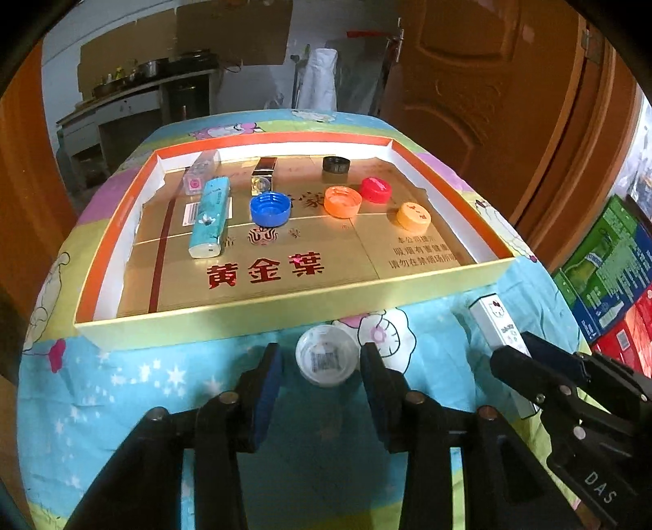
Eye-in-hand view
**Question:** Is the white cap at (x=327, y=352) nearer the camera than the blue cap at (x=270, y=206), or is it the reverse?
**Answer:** The white cap

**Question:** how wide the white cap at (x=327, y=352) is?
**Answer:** 3.2 centimeters

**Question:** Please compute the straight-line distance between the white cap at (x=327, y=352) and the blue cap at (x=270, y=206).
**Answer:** 11.7 centimeters

